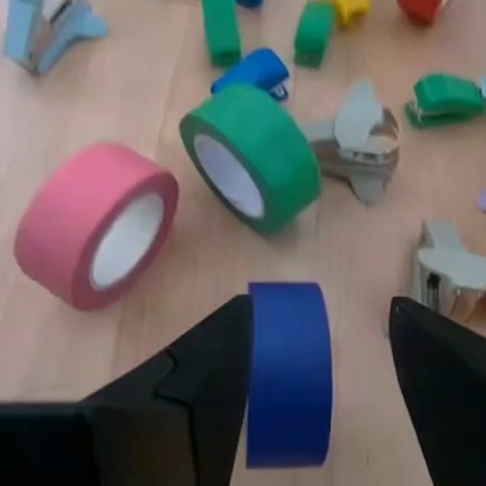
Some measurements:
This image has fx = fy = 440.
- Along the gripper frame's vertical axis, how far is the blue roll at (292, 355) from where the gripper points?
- Down by 2.3 cm.
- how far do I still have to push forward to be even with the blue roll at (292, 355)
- 1.6 cm.
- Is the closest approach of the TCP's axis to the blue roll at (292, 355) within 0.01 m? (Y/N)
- N.
